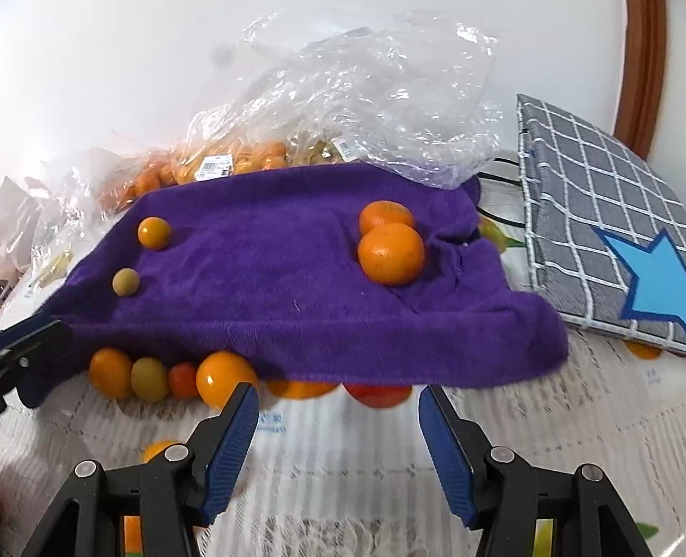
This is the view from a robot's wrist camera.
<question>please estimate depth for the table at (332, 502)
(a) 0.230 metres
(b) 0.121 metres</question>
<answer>b</answer>
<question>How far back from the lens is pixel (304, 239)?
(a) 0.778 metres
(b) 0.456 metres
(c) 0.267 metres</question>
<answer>c</answer>
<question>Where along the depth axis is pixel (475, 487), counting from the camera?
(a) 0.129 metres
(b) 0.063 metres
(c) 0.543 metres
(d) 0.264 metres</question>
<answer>b</answer>
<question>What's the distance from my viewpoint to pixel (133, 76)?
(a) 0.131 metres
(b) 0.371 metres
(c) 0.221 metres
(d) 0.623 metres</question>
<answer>b</answer>
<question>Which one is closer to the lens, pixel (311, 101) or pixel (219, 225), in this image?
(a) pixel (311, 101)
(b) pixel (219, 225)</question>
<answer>b</answer>
